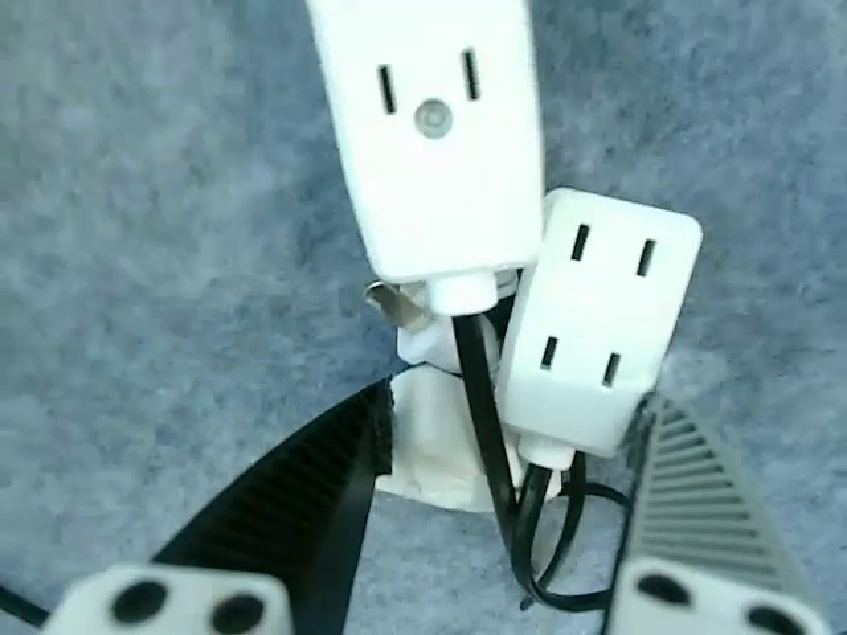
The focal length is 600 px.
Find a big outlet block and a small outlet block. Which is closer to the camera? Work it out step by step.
Big outlet block: at (429, 131), depth ≈ 8.6 cm
Small outlet block: at (596, 318), depth ≈ 11.7 cm
Depths: 8.6 < 11.7
Closer to the camera: big outlet block
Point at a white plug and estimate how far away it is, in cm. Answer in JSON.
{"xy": [429, 449], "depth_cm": 13.0}
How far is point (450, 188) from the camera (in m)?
0.089
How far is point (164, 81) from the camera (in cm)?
11.1
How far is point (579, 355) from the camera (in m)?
0.120
